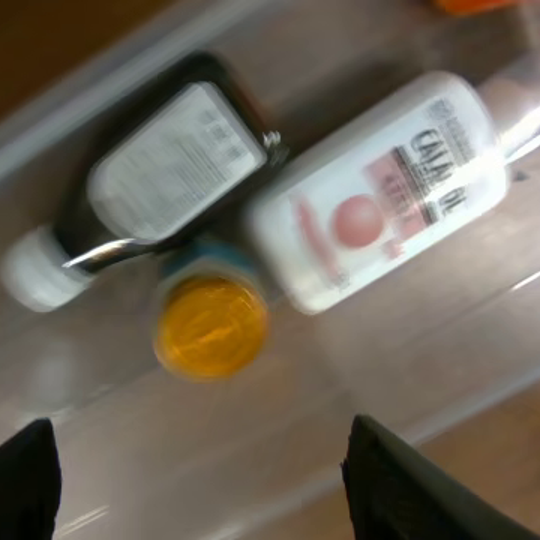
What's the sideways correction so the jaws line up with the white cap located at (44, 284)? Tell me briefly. Roughly 0.062 meters to the left.
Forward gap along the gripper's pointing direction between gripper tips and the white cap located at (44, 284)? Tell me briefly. Still 0.094 meters.
